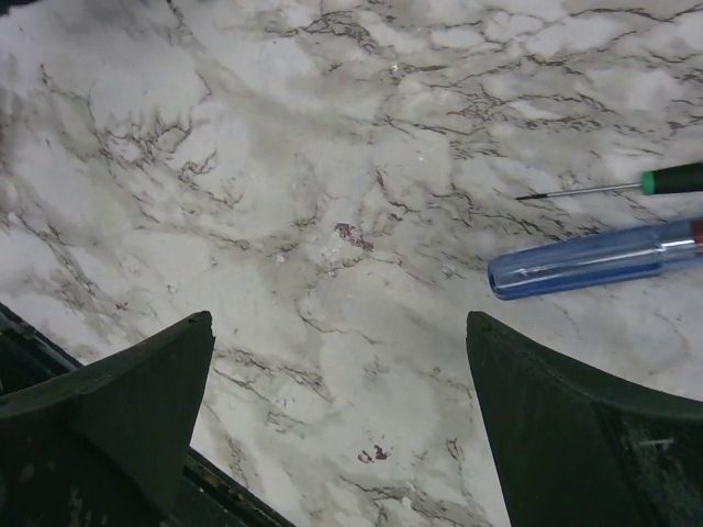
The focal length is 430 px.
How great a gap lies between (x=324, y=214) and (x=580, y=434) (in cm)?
18.8

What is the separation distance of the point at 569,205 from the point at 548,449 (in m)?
0.14

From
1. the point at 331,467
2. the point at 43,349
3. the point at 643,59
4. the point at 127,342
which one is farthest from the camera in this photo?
the point at 43,349

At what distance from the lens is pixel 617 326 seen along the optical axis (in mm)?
195

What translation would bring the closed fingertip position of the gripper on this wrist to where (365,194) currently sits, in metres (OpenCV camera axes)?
(0.011, -0.058, 0.082)

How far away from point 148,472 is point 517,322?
0.17m

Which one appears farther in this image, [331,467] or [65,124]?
[65,124]

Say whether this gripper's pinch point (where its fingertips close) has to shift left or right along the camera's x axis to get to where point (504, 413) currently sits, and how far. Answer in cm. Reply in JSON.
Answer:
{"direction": "right", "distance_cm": 4.5}

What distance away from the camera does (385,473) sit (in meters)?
0.26

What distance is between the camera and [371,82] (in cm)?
21.8

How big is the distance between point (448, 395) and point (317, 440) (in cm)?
9.6

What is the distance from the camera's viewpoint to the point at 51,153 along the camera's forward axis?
32.7 centimetres

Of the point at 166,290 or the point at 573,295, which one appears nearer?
the point at 573,295

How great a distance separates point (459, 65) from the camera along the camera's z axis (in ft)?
0.66

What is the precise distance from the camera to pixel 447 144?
209mm

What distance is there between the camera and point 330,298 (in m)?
0.25

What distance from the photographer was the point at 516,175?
0.654ft

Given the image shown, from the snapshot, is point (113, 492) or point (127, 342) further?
point (127, 342)

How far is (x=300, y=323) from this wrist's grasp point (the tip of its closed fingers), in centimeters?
11.9

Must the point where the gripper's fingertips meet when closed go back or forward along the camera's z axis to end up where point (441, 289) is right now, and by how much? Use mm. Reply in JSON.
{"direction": "forward", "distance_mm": 76}

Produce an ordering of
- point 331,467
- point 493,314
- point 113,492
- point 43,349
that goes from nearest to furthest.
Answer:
point 113,492
point 493,314
point 331,467
point 43,349

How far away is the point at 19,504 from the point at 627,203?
0.22 m

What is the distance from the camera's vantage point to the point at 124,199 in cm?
30.4

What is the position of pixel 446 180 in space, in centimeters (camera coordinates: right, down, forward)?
(4.5, -4.3, 21.3)

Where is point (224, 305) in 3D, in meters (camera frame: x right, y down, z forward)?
(-0.087, 0.026, 0.286)

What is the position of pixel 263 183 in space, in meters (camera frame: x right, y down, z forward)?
(-0.055, -0.049, 0.256)

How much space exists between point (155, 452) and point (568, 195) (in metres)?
0.19
